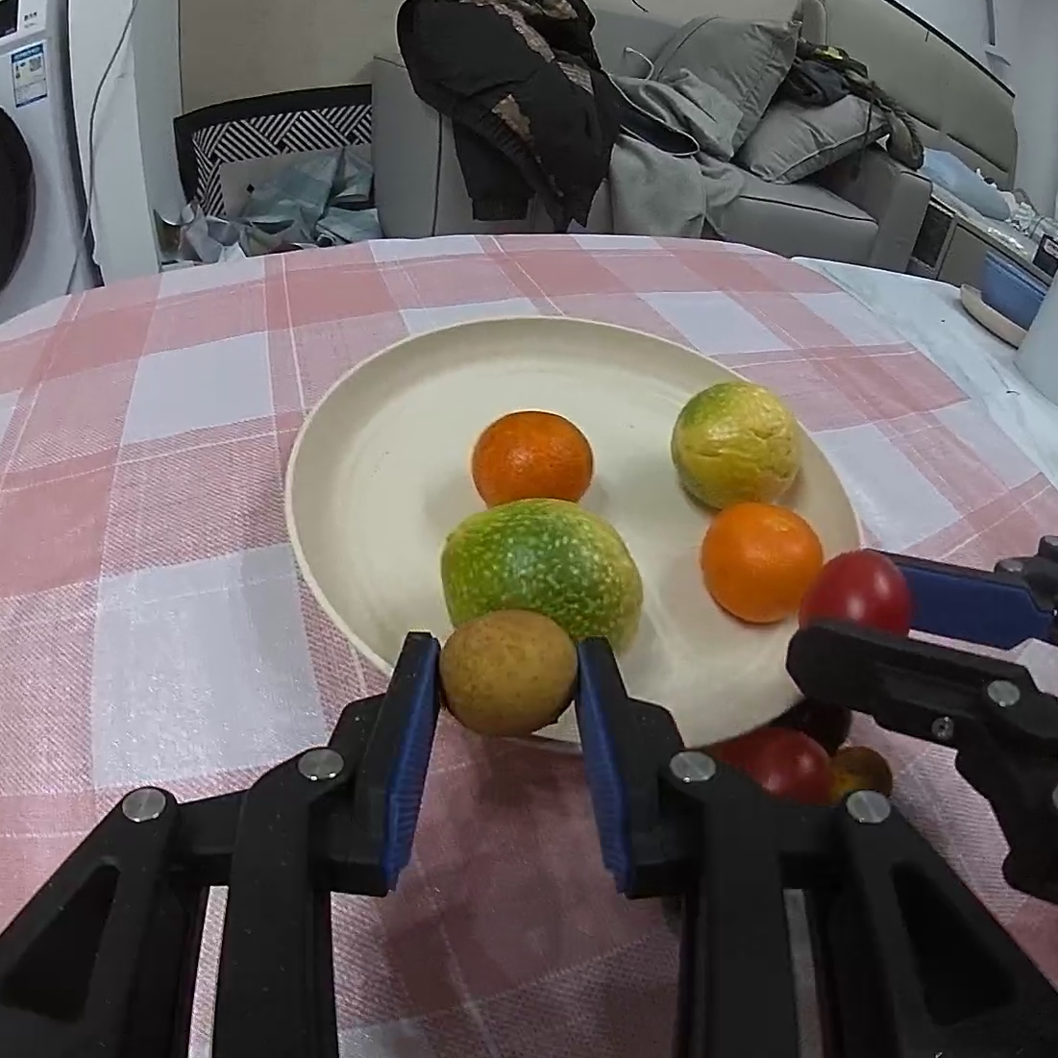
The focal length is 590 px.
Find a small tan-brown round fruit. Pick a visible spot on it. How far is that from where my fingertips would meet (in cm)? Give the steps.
Where the fingertips would meet: at (505, 653), depth ~ 13.1 cm
Small tan-brown round fruit: at (509, 667), depth ~ 10.5 cm
Ahead = object depth - fingertip depth = 10.5 - 13.1 = -2.6 cm
Right of the fingertips ~ 0.1 cm
Down from the fingertips ~ -0.4 cm
Distance = sqrt(ahead**2 + right**2 + down**2) = sqrt((-2.6)**2 + 0.1**2 + (-0.4)**2) = 2.6 cm
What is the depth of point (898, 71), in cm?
144.4
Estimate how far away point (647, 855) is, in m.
0.07
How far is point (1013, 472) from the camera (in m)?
0.27
